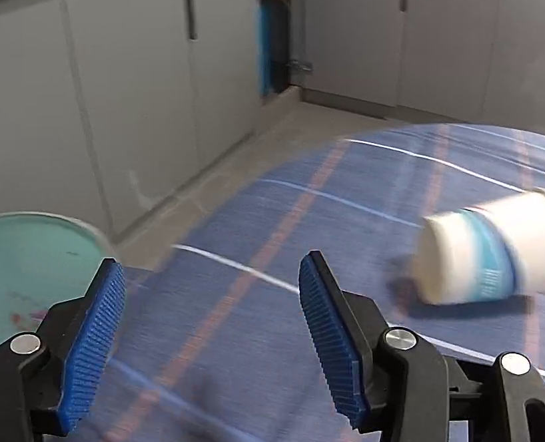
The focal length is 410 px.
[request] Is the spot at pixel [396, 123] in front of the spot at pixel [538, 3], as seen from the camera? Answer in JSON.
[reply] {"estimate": false}
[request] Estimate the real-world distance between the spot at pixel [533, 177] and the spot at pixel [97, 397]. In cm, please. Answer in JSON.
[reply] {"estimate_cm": 38.6}
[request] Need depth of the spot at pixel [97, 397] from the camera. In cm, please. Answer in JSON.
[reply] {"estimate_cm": 17.1}
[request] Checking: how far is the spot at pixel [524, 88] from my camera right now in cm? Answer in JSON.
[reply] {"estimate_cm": 140.2}
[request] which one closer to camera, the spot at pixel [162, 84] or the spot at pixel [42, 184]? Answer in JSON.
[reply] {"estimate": "spot at pixel [42, 184]"}
